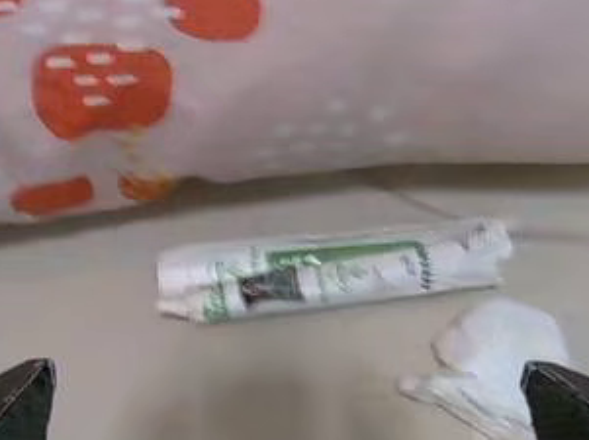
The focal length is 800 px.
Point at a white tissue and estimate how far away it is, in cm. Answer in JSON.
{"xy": [486, 351], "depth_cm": 29.9}
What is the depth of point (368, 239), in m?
0.315
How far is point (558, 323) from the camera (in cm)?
30.5
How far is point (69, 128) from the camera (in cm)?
26.4
